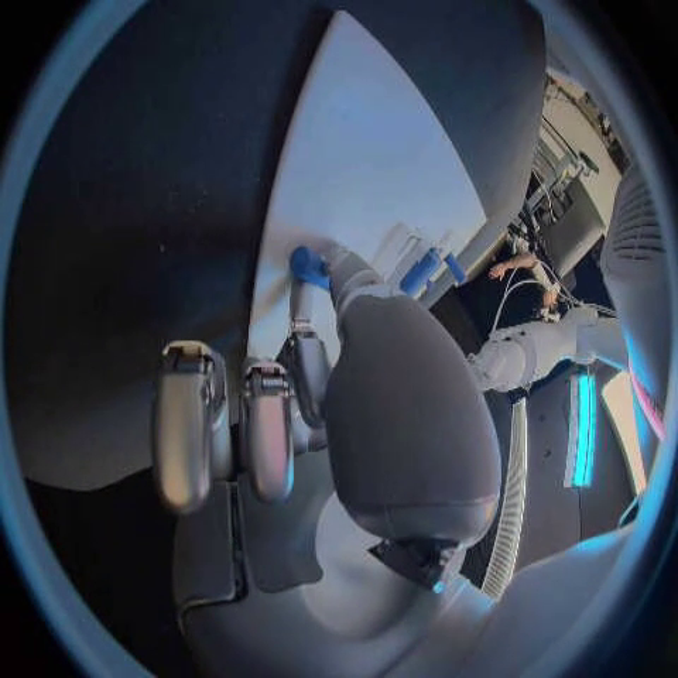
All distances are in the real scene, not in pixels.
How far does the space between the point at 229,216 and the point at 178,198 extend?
0.079ft

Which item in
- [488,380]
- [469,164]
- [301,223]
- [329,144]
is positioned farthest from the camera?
[488,380]

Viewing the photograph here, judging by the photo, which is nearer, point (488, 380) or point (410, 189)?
point (410, 189)

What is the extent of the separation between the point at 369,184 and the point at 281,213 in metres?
0.053

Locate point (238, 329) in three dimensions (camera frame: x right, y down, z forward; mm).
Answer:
(-73, -6, 133)

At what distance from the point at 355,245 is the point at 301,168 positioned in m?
0.069

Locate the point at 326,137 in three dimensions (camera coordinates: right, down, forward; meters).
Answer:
(-0.003, -0.068, 0.064)

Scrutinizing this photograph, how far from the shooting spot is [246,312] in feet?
0.413

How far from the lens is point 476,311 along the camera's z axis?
2.085 m

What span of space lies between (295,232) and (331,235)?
0.084 ft

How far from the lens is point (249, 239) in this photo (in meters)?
0.086

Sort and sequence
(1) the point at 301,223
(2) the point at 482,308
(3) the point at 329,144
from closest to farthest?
(3) the point at 329,144 → (1) the point at 301,223 → (2) the point at 482,308

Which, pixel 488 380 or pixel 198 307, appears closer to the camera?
pixel 198 307

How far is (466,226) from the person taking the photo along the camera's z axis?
0.229 m

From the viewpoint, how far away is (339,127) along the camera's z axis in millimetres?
62

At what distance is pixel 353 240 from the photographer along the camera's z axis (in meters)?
0.127

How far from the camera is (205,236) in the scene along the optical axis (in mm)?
69

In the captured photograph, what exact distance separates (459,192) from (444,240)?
0.073 meters

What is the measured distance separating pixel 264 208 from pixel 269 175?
0.014 m

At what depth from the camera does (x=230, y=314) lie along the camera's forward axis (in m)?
0.117

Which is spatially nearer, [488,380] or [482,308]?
[488,380]

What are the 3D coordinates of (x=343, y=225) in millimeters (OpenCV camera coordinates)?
(6, -57, 110)

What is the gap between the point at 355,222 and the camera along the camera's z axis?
114 millimetres
